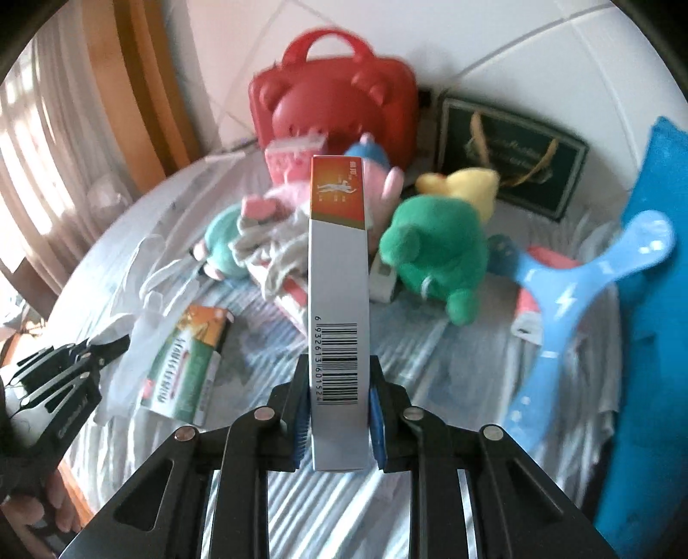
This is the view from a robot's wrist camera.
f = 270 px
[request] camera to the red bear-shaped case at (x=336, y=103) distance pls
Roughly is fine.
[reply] 33 cm
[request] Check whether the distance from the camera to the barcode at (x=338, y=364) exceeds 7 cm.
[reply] Yes
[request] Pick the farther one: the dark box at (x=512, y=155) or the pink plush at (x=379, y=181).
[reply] The dark box
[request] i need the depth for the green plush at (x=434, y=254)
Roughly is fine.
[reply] 23 cm
